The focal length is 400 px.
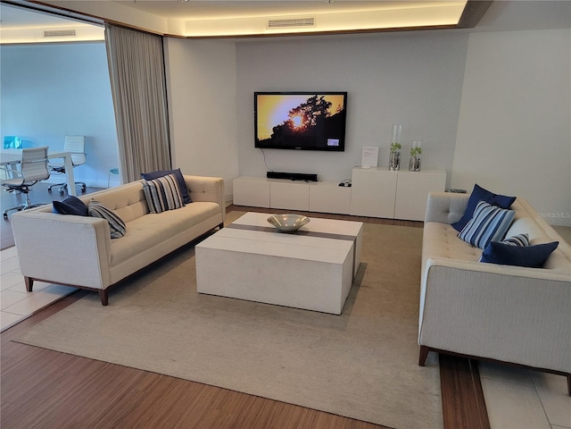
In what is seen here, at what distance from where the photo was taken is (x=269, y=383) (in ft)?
7.43

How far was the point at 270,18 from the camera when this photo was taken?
5.32 m

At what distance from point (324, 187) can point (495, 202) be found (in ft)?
8.56

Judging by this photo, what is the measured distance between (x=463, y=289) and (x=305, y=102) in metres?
4.27

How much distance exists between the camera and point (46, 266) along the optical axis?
3189mm

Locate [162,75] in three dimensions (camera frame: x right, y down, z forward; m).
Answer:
(-1.63, -1.85, 5.32)

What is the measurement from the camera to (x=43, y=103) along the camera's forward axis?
24.6 feet

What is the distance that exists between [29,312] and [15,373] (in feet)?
2.60

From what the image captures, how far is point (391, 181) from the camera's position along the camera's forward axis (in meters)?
5.43

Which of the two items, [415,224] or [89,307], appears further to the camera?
[415,224]

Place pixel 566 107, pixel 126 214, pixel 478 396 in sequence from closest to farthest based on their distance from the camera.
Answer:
pixel 478 396 → pixel 126 214 → pixel 566 107

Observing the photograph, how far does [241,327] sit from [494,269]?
1.67m

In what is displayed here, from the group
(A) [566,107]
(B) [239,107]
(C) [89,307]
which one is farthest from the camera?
(B) [239,107]

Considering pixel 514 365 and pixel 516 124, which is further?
pixel 516 124

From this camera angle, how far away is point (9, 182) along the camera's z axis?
17.4 feet

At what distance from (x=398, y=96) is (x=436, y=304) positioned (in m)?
3.99

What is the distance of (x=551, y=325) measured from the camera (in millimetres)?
2080

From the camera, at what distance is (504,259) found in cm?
224

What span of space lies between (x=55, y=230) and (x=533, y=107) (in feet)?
17.9

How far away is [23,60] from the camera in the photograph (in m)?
7.43

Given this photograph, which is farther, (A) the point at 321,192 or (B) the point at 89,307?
(A) the point at 321,192

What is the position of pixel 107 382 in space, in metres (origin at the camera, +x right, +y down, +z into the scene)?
(-1.02, 0.96, 2.28)

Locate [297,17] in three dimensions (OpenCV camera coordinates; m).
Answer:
(0.16, -2.55, 5.19)
